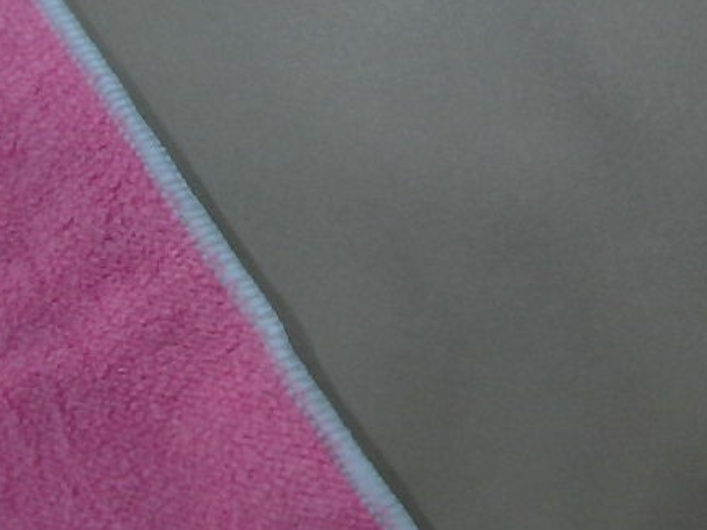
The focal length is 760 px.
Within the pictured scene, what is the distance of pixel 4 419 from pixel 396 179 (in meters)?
0.113

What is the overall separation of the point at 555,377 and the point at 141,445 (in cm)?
9.7

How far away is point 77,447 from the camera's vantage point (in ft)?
0.597

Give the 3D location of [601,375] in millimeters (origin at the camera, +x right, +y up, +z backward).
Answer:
(52, -23, -157)

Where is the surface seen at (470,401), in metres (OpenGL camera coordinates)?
(0.025, -0.030, -0.162)

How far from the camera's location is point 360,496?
6.50 inches

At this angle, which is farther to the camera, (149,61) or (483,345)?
(149,61)

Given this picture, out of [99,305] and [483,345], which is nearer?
[483,345]

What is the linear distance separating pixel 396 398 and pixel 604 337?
0.046 meters

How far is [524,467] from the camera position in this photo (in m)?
0.159

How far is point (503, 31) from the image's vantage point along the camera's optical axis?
0.551ft

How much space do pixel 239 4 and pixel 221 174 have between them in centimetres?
4.1

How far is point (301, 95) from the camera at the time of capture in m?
0.178

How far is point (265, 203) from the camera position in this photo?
17.7 centimetres

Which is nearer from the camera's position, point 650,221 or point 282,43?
point 650,221

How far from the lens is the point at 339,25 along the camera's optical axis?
177mm

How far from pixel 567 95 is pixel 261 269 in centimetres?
7.9

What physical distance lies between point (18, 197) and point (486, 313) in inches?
4.73

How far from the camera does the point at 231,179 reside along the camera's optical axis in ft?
0.590

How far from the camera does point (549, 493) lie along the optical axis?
0.515ft

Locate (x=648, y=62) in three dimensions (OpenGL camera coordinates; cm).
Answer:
(6.3, 4.3, -16.0)
